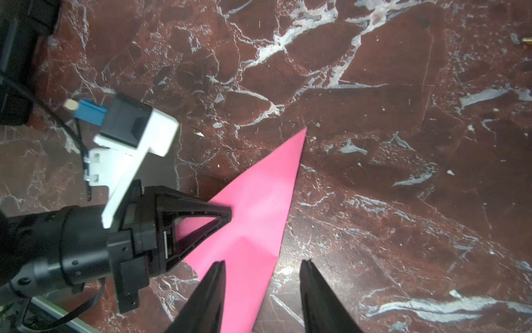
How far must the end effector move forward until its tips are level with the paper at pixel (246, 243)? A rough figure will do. 0.10 m
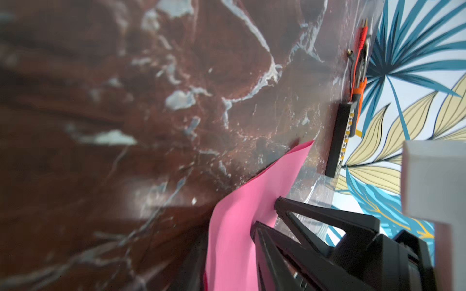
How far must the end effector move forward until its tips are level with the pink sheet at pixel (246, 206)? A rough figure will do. 0.03 m
